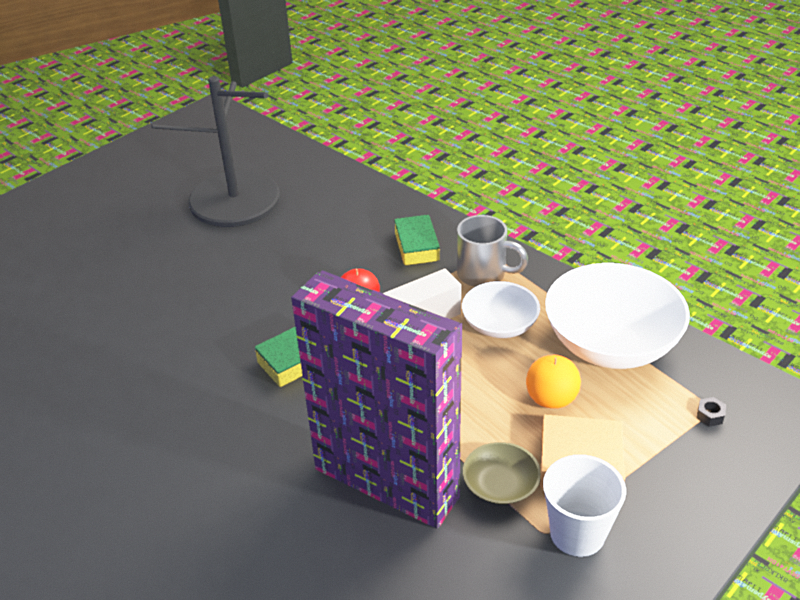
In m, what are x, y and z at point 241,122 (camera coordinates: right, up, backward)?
(-0.301, 0.337, -1.800)

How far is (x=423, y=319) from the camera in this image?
3.100 feet

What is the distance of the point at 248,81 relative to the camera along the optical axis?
3.816 m

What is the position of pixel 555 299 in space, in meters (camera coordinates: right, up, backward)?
(0.215, 0.001, -1.308)

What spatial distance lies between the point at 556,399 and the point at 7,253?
90.6 cm

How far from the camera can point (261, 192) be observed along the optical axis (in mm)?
1595

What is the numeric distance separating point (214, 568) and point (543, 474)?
390 mm

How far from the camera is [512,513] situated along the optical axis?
3.617 feet

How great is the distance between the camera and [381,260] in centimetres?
146.8

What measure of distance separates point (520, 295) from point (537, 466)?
313 millimetres

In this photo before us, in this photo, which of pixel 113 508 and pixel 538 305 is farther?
pixel 538 305

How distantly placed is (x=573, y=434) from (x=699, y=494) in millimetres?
160

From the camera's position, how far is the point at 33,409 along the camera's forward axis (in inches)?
49.30

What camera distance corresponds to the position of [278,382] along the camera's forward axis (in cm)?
126.3

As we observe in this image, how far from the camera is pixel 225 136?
151.1 cm

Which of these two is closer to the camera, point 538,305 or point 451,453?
point 451,453

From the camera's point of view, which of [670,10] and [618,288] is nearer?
[618,288]
